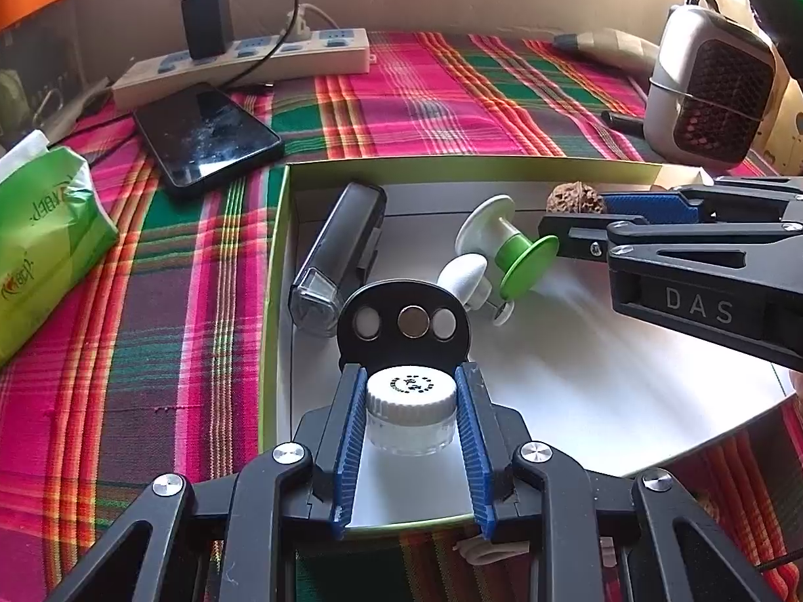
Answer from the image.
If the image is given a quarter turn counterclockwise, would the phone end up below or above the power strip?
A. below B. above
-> A
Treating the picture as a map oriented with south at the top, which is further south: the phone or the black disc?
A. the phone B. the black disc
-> A
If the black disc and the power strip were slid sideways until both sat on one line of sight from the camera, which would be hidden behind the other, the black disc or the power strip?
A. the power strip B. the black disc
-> A
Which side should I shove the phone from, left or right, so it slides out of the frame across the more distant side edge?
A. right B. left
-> B
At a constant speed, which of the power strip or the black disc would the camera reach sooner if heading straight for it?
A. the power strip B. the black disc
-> B
